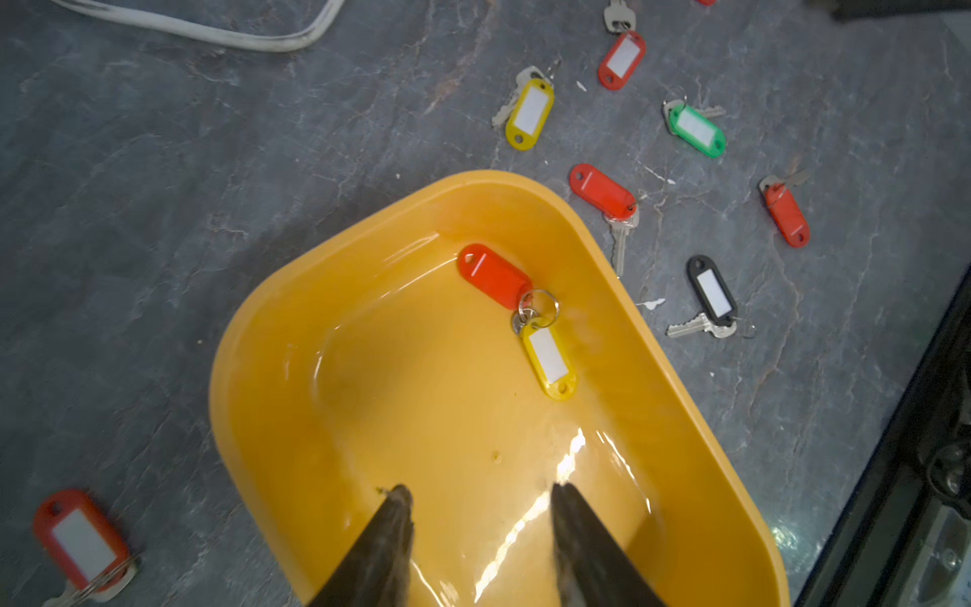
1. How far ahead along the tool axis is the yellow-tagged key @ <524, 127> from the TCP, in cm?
18.9 cm.
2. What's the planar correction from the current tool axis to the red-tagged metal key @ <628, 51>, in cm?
10.8 cm right and 13.2 cm up, roughly.
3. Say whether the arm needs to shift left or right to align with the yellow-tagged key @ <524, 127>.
Right, that's it.
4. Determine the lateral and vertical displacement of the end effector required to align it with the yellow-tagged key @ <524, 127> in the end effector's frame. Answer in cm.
It's 2.8 cm right and 8.5 cm up in the gripper's frame.
